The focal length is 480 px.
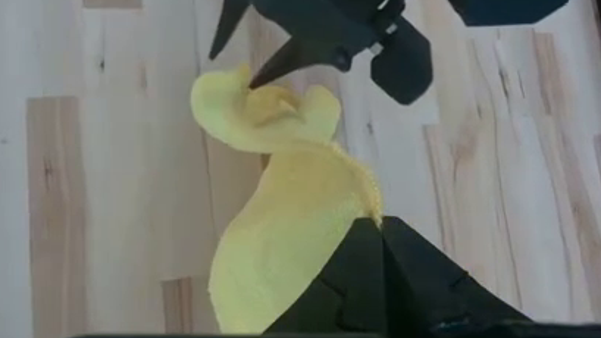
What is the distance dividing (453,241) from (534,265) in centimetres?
8.8

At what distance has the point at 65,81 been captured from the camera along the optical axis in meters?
0.382

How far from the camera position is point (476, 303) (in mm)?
66

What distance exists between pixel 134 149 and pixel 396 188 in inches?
8.85

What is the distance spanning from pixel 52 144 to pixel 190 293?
155 millimetres

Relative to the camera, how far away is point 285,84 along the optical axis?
0.420 m

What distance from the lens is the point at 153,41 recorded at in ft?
1.321

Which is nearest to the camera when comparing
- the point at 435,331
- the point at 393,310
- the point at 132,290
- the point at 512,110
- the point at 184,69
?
the point at 435,331

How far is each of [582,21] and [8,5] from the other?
0.562m

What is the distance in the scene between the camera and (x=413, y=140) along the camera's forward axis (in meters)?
0.441

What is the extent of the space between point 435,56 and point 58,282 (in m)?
0.379

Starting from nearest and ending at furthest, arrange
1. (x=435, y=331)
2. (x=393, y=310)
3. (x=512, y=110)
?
(x=435, y=331) → (x=393, y=310) → (x=512, y=110)

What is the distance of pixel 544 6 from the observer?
202 mm

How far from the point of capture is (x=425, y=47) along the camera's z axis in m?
0.291

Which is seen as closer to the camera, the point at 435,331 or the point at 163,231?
the point at 435,331

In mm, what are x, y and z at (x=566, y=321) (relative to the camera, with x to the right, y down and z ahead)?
(254, 145, 445)

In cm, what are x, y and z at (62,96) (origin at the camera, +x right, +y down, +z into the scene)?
(-18.6, -5.7, 38.0)

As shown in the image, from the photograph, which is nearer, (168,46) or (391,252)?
(391,252)

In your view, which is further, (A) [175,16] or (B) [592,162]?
(B) [592,162]

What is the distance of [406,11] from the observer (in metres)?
0.461

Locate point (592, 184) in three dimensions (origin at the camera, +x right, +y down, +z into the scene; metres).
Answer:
(0.303, 0.016, 0.477)

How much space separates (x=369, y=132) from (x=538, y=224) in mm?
192

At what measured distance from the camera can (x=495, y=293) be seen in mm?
434
